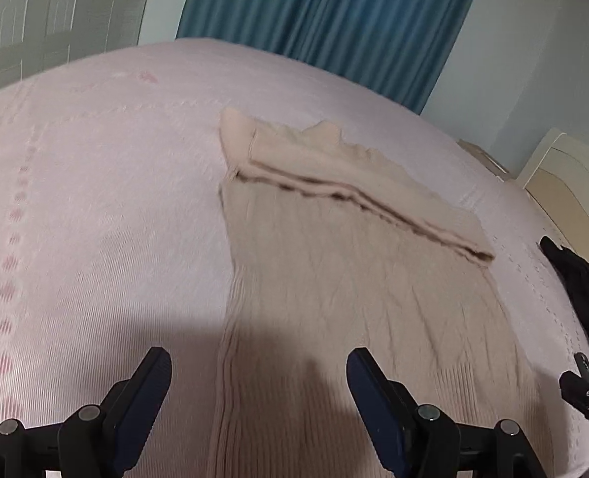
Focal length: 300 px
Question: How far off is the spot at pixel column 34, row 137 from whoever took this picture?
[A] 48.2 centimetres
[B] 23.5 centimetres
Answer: [B]

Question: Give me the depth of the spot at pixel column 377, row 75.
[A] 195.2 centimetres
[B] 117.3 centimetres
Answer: [A]

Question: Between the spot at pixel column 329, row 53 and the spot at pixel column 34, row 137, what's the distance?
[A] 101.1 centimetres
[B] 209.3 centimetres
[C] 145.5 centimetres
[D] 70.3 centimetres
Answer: [B]

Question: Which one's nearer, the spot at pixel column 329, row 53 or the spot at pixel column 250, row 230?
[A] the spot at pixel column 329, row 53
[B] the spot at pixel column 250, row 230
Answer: [B]

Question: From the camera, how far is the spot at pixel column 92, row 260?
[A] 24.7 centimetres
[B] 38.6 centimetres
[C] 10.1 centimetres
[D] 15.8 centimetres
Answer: [D]

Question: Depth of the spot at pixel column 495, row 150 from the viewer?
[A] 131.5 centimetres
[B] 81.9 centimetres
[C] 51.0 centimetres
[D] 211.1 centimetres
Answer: [D]

